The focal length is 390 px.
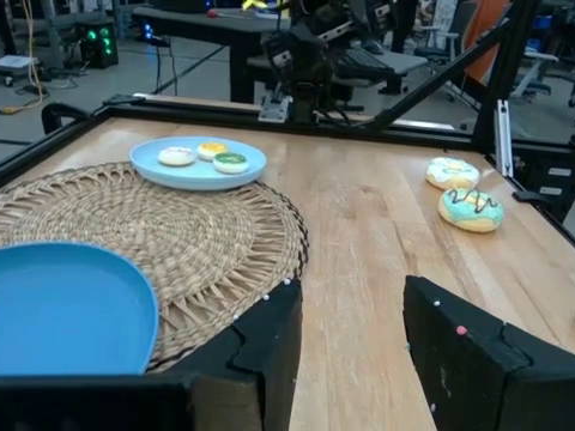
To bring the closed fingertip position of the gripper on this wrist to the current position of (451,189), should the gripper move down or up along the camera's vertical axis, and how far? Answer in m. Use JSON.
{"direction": "up", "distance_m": 0.055}

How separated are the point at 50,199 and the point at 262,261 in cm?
27.2

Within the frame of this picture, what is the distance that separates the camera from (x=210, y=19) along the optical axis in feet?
3.555

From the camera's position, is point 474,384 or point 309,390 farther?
point 309,390

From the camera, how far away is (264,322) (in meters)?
0.076

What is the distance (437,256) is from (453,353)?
382 mm

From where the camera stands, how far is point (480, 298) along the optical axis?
0.369 m

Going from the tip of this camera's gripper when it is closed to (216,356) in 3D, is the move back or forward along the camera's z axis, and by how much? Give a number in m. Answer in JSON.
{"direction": "back", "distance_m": 0.045}

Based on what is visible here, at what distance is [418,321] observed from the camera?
9.0 cm

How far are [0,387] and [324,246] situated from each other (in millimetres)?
403

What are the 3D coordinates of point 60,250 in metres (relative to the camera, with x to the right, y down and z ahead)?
(-0.186, 0.029, 0.330)

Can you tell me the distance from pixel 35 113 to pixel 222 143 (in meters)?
3.059

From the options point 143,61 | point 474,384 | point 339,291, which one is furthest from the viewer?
point 143,61

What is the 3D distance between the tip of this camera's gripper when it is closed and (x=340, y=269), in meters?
0.293

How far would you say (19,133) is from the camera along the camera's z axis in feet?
8.704

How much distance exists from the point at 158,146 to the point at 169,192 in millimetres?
116

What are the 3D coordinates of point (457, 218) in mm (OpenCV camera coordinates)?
(215, 4, 478)

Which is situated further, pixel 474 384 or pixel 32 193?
pixel 32 193

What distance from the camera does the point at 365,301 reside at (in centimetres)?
35.9

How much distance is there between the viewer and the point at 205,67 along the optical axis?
4214 millimetres

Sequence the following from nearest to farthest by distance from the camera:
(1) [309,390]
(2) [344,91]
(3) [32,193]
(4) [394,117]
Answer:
(1) [309,390] < (3) [32,193] < (4) [394,117] < (2) [344,91]

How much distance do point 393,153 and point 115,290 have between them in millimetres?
532

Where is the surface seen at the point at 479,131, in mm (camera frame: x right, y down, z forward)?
(374, -164, 729)

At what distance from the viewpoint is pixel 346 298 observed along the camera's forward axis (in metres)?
0.361

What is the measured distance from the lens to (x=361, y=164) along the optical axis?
640mm

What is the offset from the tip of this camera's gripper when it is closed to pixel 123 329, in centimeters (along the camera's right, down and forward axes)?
(-13.6, 6.3, 17.9)

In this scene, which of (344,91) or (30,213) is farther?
(344,91)
